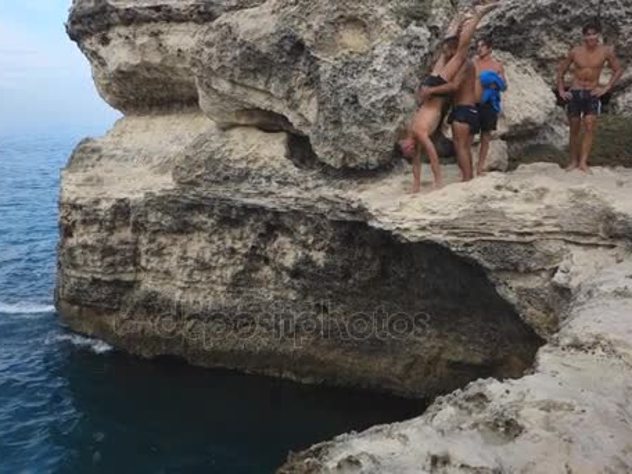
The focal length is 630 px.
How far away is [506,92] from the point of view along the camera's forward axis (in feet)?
47.0

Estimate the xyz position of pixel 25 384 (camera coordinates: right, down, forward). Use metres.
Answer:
(-6.69, 3.40, 14.38)

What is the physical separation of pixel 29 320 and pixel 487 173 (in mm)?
13766

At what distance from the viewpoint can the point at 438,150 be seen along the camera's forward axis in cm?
1308

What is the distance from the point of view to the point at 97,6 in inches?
650

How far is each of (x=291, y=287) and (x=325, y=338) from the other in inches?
54.6

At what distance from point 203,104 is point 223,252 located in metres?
3.35

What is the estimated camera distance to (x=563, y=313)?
28.3 ft

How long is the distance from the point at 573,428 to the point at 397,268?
7740 millimetres

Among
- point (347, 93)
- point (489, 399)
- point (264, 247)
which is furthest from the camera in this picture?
point (264, 247)

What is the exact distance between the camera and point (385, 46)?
37.9ft

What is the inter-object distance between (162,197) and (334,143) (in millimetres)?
4597

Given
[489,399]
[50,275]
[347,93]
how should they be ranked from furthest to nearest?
[50,275]
[347,93]
[489,399]

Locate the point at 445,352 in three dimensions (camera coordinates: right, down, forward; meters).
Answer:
(2.66, 2.38, 13.16)

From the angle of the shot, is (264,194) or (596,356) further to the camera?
(264,194)

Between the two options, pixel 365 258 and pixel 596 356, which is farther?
pixel 365 258

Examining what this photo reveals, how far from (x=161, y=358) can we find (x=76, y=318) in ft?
9.47

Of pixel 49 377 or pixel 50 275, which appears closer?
pixel 49 377

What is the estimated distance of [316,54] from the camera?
11899mm

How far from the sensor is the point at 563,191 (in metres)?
9.91

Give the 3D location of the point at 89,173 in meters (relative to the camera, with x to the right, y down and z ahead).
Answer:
(-5.83, -1.62, 16.11)

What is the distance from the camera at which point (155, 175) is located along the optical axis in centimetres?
1530

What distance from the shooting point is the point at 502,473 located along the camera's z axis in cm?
468
